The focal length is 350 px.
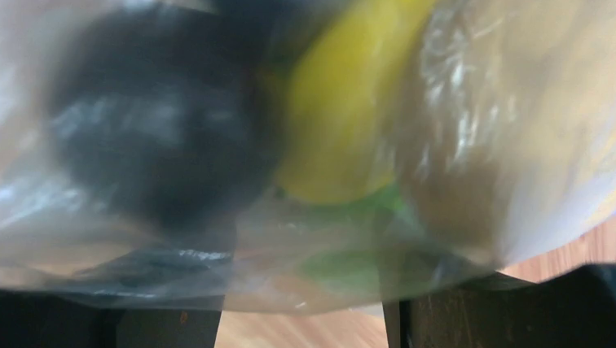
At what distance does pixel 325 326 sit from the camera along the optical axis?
8.88 inches

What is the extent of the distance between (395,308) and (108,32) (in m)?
0.127

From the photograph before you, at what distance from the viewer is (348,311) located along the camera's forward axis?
22.9 cm

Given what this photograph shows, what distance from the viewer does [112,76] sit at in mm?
113

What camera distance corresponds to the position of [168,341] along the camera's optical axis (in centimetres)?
8.4

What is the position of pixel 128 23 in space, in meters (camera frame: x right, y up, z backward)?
(-0.059, 0.050, -0.115)

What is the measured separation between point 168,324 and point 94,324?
0.029 metres

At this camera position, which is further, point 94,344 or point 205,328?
point 205,328

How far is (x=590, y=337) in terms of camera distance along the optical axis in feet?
0.114

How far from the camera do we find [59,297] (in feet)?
0.163

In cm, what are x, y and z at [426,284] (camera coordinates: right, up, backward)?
(2.6, -2.4, -7.7)

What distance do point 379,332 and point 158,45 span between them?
0.231 m

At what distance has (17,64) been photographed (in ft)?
0.369

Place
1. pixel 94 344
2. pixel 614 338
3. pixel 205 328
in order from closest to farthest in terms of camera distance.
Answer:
pixel 614 338 < pixel 94 344 < pixel 205 328

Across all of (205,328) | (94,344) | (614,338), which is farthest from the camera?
(205,328)

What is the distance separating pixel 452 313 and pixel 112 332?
0.060m

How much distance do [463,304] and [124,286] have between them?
64mm

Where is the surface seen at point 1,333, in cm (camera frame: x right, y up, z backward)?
(-3.8, -2.0, -4.5)

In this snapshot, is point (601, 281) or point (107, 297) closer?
point (601, 281)

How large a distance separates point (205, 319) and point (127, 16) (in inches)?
4.01

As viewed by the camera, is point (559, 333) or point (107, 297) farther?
point (107, 297)

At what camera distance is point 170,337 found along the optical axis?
86mm

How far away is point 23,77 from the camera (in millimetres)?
114
